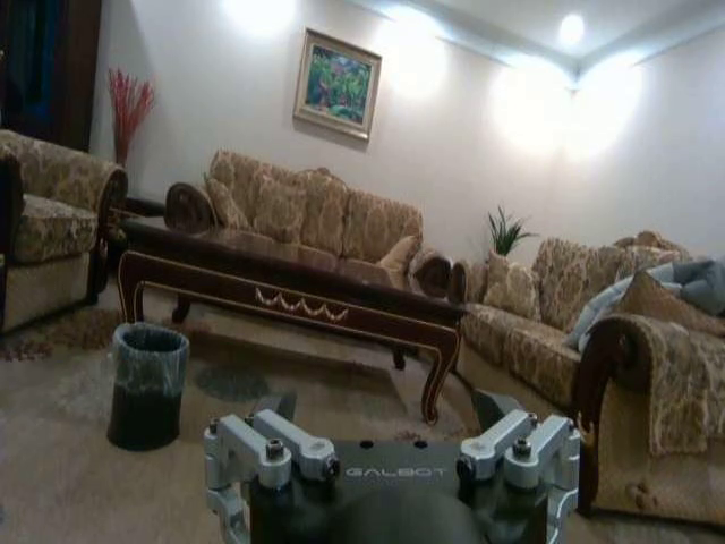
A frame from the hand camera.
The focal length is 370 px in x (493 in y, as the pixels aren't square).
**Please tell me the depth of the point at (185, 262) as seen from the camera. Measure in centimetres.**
166 cm

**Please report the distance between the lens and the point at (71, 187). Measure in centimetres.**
204 cm

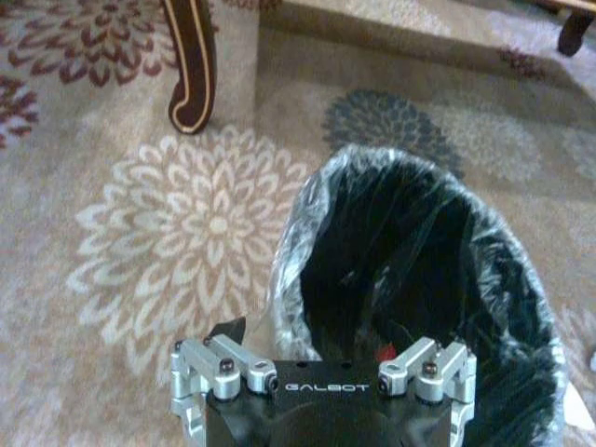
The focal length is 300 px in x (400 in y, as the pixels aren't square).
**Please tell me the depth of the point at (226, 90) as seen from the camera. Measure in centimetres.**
73 cm

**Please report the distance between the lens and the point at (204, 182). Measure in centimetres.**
58 cm

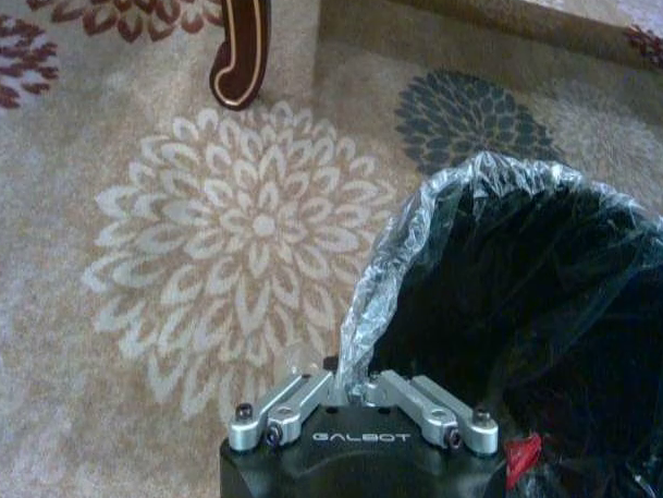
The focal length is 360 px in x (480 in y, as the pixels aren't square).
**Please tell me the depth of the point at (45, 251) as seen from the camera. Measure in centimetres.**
43 cm

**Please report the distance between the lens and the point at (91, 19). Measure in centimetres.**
64 cm

